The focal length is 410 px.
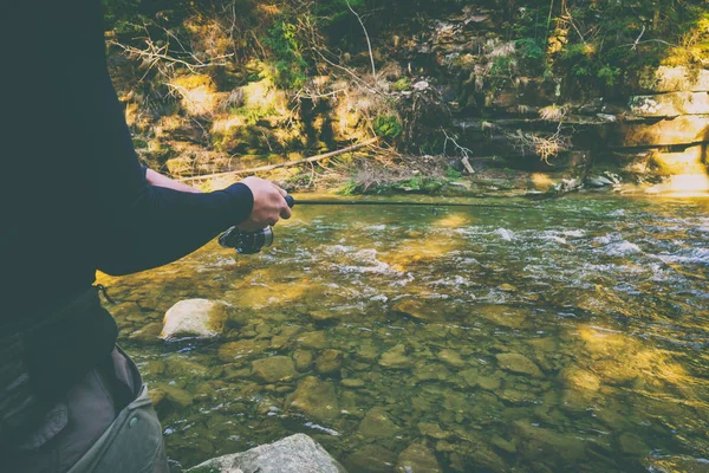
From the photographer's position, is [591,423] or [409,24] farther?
[409,24]

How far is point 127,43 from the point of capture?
1052cm

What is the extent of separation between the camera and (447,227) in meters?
6.59

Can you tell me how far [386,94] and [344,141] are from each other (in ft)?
5.07

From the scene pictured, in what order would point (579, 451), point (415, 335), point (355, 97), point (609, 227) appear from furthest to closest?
point (355, 97) > point (609, 227) > point (415, 335) > point (579, 451)

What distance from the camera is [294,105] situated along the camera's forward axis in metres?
10.2

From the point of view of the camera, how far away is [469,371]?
2975mm

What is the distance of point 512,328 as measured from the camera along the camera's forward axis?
353 centimetres

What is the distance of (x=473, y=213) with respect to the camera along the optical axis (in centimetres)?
741

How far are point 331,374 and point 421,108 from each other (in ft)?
27.0

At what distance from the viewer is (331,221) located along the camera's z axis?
7.14 meters

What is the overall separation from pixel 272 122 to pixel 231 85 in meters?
1.60

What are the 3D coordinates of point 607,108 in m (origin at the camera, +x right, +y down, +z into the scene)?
(5.62, -2.84, 9.06)

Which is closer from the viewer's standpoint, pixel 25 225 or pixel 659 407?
pixel 25 225

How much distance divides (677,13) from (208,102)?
11.1 meters

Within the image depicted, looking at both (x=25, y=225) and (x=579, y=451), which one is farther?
(x=579, y=451)

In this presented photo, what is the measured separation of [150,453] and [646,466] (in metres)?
2.43

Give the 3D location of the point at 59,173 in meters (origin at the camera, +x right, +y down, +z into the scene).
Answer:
(-0.56, -0.12, 0.77)

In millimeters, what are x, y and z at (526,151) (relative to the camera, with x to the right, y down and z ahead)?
(3853, -1893, 9156)

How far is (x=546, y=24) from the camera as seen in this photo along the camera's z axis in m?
9.74

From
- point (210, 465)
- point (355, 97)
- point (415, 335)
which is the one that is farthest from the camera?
point (355, 97)

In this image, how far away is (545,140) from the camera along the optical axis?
29.7 ft

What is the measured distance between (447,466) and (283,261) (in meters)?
3.50
